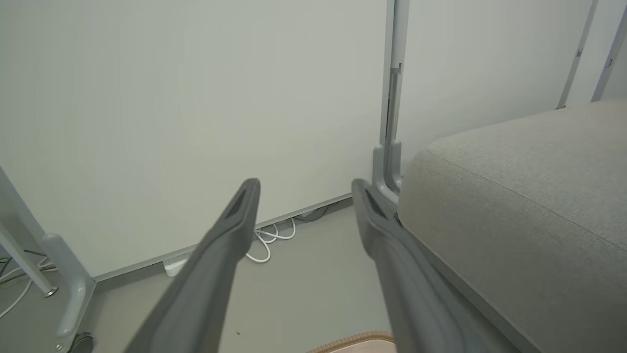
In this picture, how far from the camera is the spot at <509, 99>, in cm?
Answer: 104.2
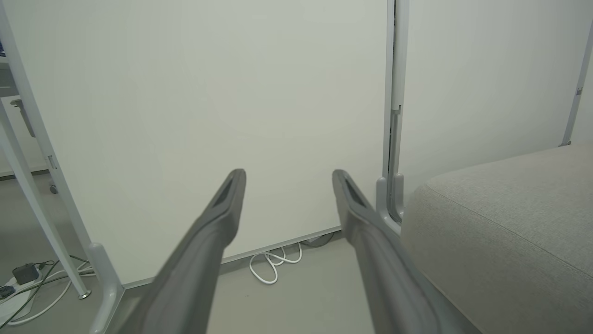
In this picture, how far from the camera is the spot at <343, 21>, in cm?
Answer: 65.9
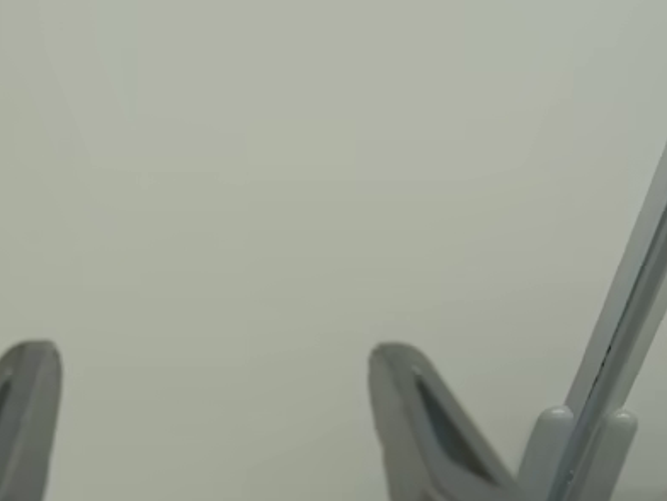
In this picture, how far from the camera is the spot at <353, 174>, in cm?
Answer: 73.6
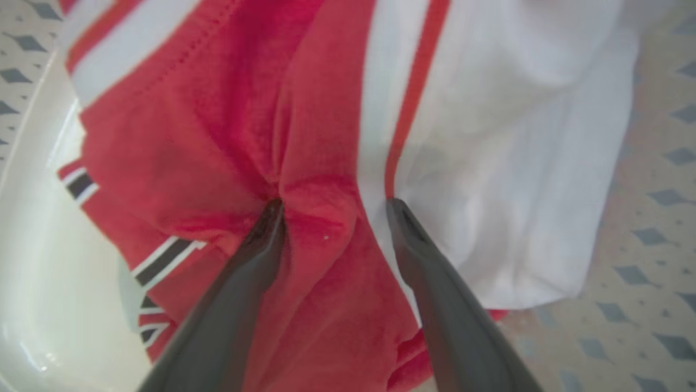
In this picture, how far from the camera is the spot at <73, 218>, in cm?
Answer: 12.2
